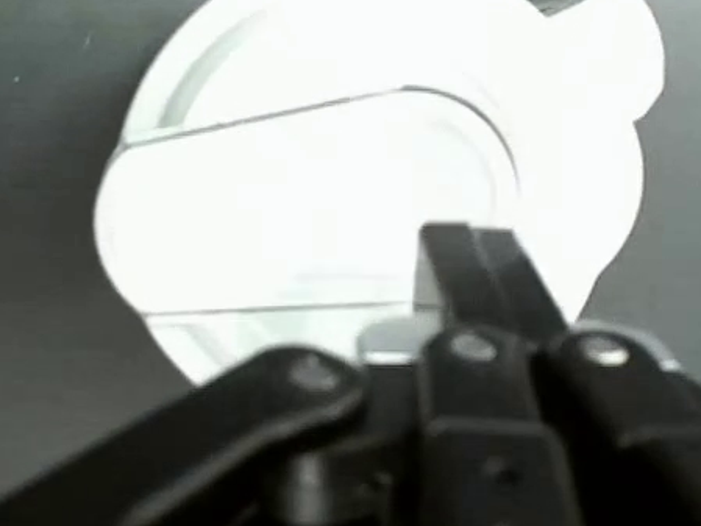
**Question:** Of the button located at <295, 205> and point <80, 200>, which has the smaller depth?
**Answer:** Looks like the button located at <295, 205>.

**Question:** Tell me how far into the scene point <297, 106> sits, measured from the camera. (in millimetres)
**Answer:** It's roughly 185 millimetres from the lens.

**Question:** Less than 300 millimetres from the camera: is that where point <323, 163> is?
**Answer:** yes

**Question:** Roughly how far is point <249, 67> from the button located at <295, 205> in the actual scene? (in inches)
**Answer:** Around 1.0 inches, point to point.

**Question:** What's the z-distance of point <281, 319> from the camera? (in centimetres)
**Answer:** Close to 19.0 centimetres.

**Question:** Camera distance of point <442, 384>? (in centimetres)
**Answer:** I'd say 12.3 centimetres.

